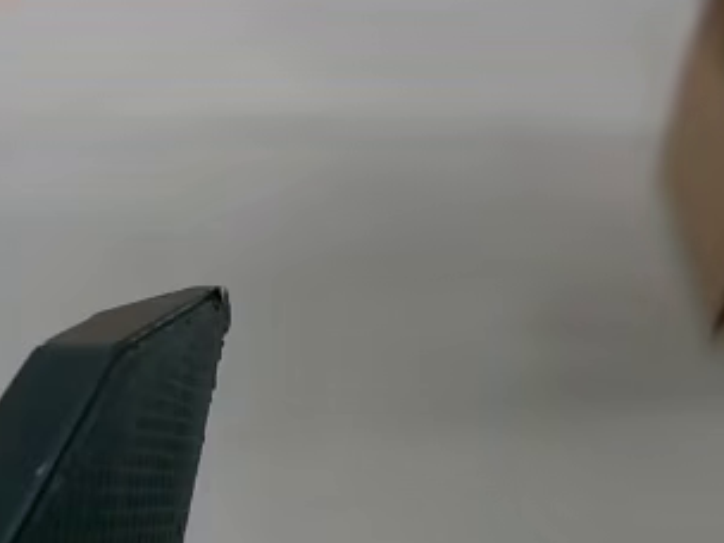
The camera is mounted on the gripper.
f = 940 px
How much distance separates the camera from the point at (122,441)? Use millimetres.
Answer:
75
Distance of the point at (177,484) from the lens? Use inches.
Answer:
3.5
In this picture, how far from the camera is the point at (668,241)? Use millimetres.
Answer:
293
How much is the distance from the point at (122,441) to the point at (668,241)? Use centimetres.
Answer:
24.8
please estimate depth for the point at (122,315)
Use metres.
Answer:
0.092
